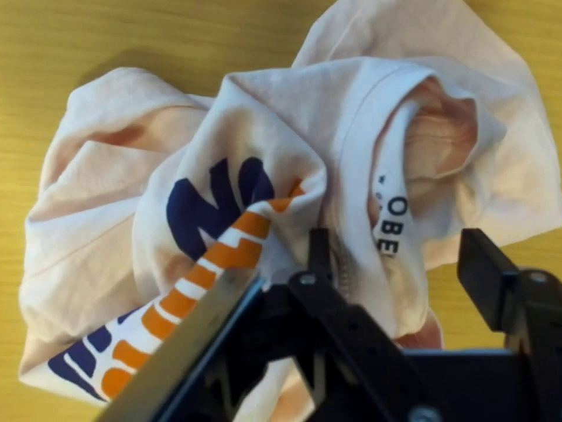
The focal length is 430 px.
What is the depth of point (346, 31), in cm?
19.6
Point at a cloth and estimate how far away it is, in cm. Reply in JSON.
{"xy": [380, 142], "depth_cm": 17.1}
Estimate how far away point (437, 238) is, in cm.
20.7
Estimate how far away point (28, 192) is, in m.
0.207
